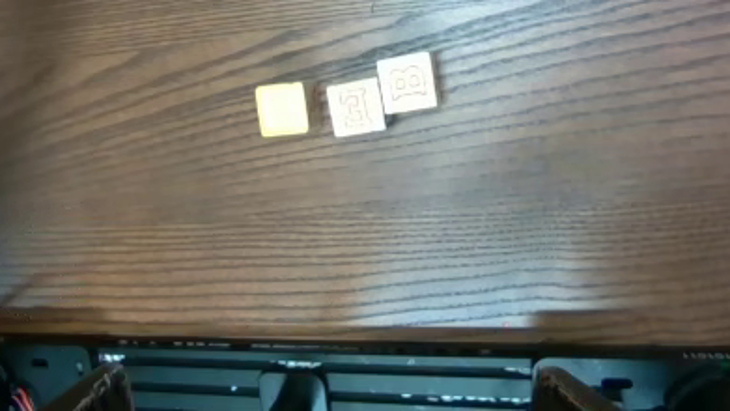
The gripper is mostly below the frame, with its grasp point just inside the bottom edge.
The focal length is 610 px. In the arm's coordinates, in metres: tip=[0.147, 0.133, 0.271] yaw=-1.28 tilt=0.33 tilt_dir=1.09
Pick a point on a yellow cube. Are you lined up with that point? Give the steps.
Yellow cube: at (280, 96)
Where the gripper would land: (442, 145)
Gap right in the image: about -0.092 m
Gap up in the image: about 0.030 m
Image right, in the arm's axes = (cos(yaw), sin(yaw)) = (cos(-1.28), sin(-1.28)) = (0.287, -0.958)
Image up, in the arm's axes = (-sin(yaw), cos(yaw)) = (0.958, 0.287)
Move = gap right * image right + gap up * image up = -0.092 * (0.287, -0.958) + 0.030 * (0.958, 0.287) = (0.002, 0.097) m
Target = tip + move = (0.147, 0.133) + (0.002, 0.097) = (0.149, 0.230) m
Length of the move = sqrt(0.002^2 + 0.097^2) = 0.097 m
Lined up (within 0.02 m)? 0.097 >= 0.02, so no
